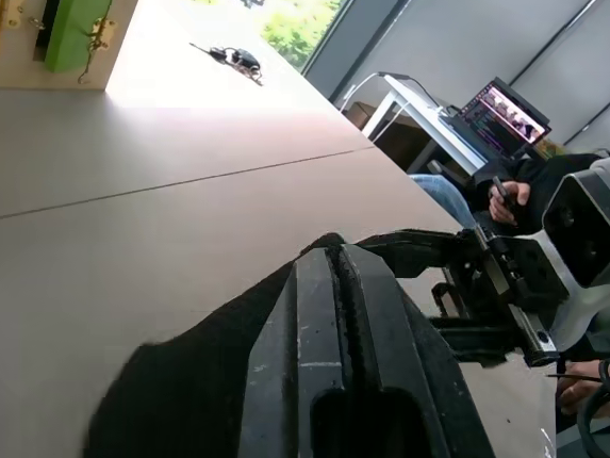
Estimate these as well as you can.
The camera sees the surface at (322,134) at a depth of 61.1 centimetres.
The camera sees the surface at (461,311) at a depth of 22.2 centimetres.
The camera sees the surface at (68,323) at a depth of 20.9 centimetres.
